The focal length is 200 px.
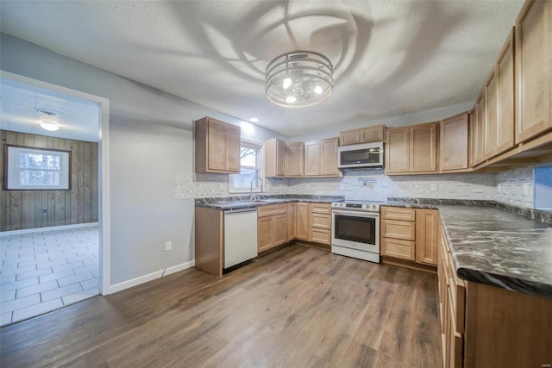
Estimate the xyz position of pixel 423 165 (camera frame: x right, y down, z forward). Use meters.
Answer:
(2.32, -0.30, 3.13)

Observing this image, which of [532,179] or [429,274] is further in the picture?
[429,274]

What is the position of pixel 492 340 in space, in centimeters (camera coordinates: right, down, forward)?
(75, 54, 69)

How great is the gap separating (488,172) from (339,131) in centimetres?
243

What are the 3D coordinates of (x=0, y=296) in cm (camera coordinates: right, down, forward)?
(-293, 120, 212)

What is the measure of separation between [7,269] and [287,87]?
4538 millimetres

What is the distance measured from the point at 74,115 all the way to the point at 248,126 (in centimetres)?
335

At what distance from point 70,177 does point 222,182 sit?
5142 mm

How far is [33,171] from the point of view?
504cm

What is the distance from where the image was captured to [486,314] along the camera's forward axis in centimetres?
69

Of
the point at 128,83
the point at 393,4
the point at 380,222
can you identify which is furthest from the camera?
the point at 380,222

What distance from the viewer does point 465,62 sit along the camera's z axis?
205 cm

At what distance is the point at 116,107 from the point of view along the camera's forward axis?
233 cm

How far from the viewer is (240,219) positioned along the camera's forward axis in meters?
2.92

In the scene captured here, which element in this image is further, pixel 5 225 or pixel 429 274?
pixel 5 225

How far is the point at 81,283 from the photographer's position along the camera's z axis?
2.46m

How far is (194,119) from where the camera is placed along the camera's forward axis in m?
3.08

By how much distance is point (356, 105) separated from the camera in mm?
3184

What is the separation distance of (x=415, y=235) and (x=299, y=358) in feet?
7.95

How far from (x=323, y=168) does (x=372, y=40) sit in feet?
8.48

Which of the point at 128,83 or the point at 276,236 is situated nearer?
the point at 128,83

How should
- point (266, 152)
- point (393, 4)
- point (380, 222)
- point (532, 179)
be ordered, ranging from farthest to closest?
point (266, 152), point (380, 222), point (532, 179), point (393, 4)

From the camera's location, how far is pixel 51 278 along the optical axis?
256cm
